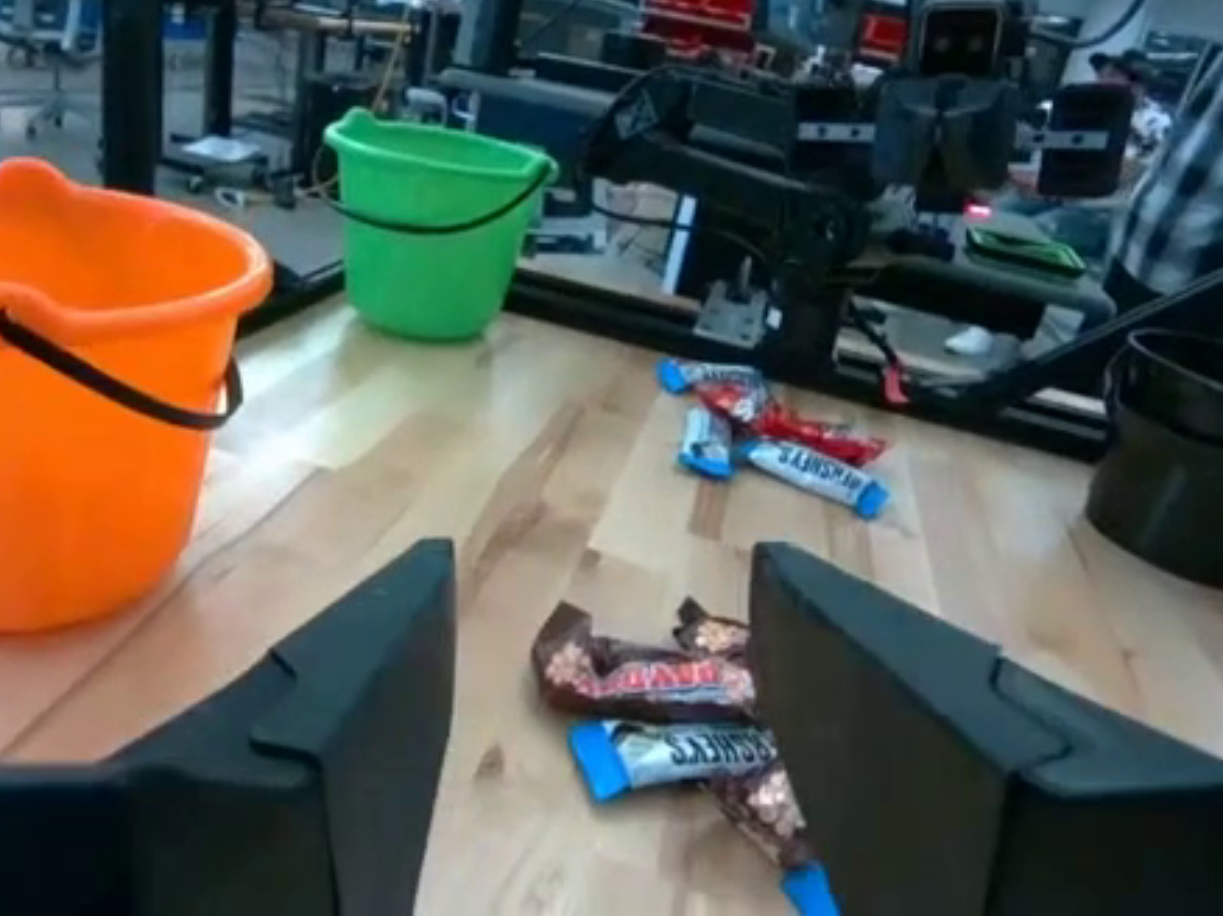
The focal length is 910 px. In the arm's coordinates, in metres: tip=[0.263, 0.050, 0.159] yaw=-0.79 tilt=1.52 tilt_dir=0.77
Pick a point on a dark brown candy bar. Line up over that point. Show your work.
Dark brown candy bar: pixel (612, 680)
Where the gripper would land: below the image
Offset right in the image ≈ 0.049 m
Offset up in the image ≈ 0.178 m
Image right, in the arm's axes = (cos(yaw), sin(yaw)) = (cos(-0.79), sin(-0.79)) = (0.704, -0.710)
Image up, in the arm's axes = (-sin(yaw), cos(yaw)) = (0.710, 0.704)
Move = offset right * image right + offset up * image up = 0.049 * (0.704, -0.710) + 0.178 * (0.710, 0.704) = (0.161, 0.091) m
Goal = tip + move = (0.263, 0.050) + (0.161, 0.091) = (0.424, 0.141) m
Distance to move = sqrt(0.161^2 + 0.091^2) = 0.185 m
Lined up to begin with (within 0.02 m)? 0.185 >= 0.02, so no
